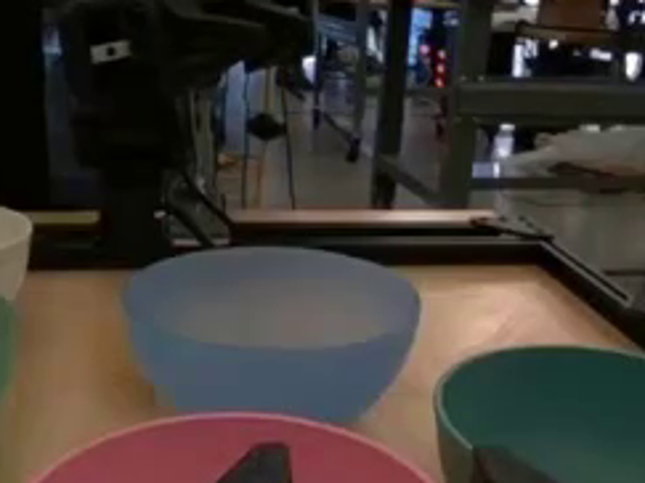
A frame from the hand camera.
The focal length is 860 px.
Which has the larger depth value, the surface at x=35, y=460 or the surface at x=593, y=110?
The surface at x=593, y=110 is more distant.

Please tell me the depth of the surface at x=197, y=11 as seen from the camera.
I'd estimate 539 mm.

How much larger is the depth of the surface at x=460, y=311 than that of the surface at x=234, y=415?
Depth difference is 327 mm.

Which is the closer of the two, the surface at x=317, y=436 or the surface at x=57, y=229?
The nearer one is the surface at x=317, y=436.

